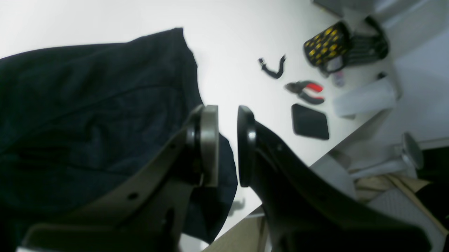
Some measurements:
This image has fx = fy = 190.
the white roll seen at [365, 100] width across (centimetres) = 7
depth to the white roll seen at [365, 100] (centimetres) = 55
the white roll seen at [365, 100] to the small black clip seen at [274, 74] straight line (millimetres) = 305
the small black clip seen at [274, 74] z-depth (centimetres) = 46
